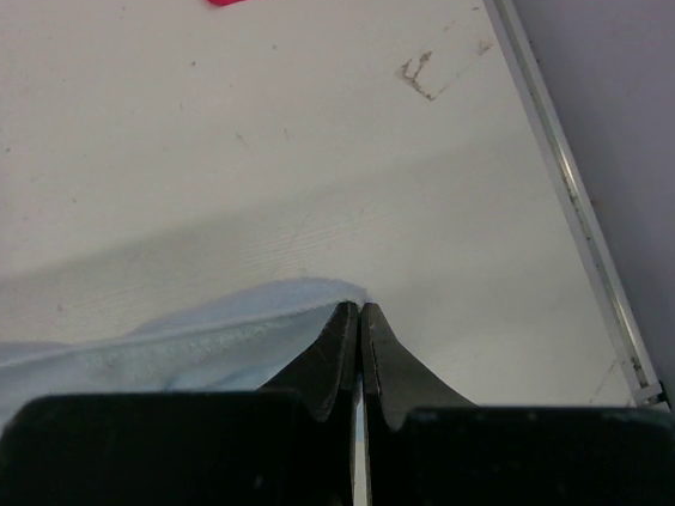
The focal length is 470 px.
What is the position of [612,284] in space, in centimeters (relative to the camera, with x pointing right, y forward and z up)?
(26.6, 43.9, -3.0)

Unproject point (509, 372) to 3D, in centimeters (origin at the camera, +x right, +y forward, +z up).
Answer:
(15.4, 41.3, -10.8)

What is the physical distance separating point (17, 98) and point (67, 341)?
22.1cm

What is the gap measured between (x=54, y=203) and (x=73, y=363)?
0.144m

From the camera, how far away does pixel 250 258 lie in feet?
1.378

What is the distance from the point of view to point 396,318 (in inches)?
16.39

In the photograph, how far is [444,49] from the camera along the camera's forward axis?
44.6cm

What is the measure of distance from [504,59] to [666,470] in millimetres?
483

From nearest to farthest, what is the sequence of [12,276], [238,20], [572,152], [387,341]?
1. [387,341]
2. [12,276]
3. [238,20]
4. [572,152]

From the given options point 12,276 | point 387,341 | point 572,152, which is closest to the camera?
point 387,341

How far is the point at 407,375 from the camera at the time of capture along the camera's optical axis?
0.088m

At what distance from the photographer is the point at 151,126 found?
16.99 inches

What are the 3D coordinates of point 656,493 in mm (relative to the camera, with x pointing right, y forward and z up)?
(20, 28, -15)

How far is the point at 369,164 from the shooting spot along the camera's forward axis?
1.416ft

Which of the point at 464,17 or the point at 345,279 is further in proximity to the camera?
the point at 464,17

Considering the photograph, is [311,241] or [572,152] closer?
[311,241]

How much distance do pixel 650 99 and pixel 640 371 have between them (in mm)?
254

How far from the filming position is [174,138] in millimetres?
431

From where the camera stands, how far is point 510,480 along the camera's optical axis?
0.030m

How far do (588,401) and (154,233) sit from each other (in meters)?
0.416

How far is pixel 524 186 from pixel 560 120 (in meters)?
0.107

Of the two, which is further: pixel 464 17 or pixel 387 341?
pixel 464 17

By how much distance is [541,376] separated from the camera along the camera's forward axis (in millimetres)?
413
